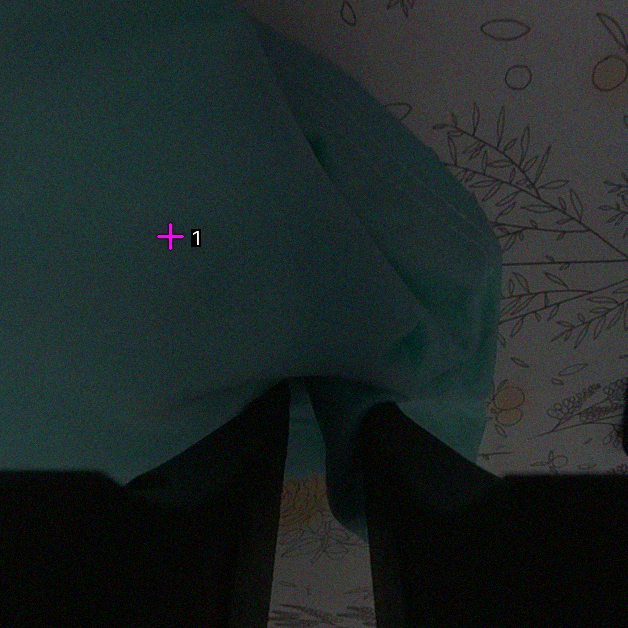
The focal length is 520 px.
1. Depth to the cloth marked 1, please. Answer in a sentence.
From the lens, the cloth marked 1 is about 4.3 inches away.
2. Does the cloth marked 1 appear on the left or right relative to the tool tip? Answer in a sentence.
In this image, the cloth marked 1 sits on the gripper's left.
